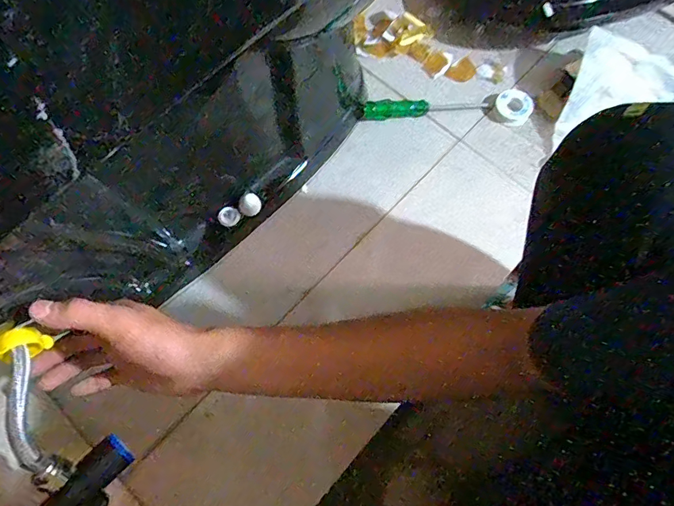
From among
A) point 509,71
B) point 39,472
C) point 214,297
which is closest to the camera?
point 39,472

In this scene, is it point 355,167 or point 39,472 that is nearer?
point 39,472

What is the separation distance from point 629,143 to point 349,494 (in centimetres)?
39.2

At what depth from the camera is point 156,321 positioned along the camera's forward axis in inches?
13.06

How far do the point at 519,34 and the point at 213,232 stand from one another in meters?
0.562

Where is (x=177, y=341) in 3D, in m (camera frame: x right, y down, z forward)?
(-0.119, 0.066, 0.330)

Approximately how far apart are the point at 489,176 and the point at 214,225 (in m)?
0.375

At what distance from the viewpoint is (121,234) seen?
1.552 feet

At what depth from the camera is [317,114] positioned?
1.886 ft

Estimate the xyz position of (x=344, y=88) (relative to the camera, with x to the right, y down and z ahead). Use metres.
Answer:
(0.010, -0.227, 0.611)

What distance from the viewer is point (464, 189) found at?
0.619 metres

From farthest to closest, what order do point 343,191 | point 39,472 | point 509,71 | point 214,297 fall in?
1. point 509,71
2. point 343,191
3. point 214,297
4. point 39,472

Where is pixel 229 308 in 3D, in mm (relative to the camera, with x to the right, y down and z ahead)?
(-129, 67, 533)

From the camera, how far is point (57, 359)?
35.9 cm

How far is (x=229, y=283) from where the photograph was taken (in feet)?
1.774

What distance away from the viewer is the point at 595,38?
64.4cm

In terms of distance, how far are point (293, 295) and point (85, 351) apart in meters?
0.241

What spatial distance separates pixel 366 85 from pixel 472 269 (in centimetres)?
30.5

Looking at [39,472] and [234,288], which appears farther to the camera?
[234,288]

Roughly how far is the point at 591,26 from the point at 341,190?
427 millimetres

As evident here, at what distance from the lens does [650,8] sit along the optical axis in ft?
2.156

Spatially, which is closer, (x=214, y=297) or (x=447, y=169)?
(x=214, y=297)

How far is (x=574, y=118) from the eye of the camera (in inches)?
24.21
